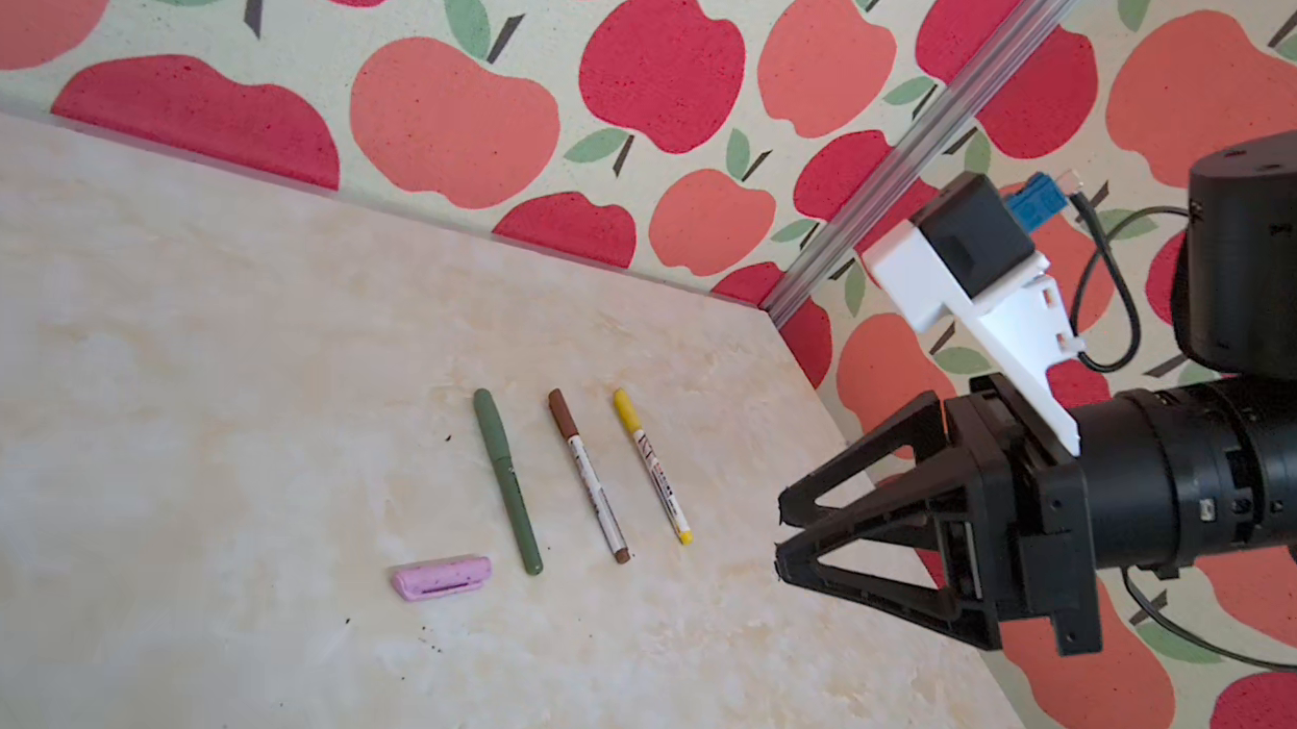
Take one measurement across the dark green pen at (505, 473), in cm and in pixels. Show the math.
Actual size ≈ 13.6 cm
Edges: (479, 388), (536, 574)
Size in pixels = √((536 − 479)² + (574 − 388)²) = 195 px
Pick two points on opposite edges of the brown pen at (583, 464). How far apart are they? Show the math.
Actual size ≈ 14.1 cm
Edges: (552, 391), (625, 563)
Size in pixels = √((625 − 552)² + (563 − 391)²) = 187 px
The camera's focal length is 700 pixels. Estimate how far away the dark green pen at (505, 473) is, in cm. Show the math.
Depth = focal length × actual size / size in pixels = 700 × 13.6 / 195 = 48.8 cm
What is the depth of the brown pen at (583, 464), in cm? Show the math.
Depth = focal length × actual size / size in pixels = 700 × 14.1 / 187 = 52.8 cm
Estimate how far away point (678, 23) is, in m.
0.640
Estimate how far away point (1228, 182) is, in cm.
21.1
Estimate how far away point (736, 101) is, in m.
0.733
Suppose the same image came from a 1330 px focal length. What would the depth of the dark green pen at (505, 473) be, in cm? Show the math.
Depth = focal length × actual size / size in pixels = 1330 × 13.6 / 195 = 92.8 cm
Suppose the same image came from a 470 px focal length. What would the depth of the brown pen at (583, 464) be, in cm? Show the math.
Depth = focal length × actual size / size in pixels = 470 × 14.1 / 187 = 35.4 cm
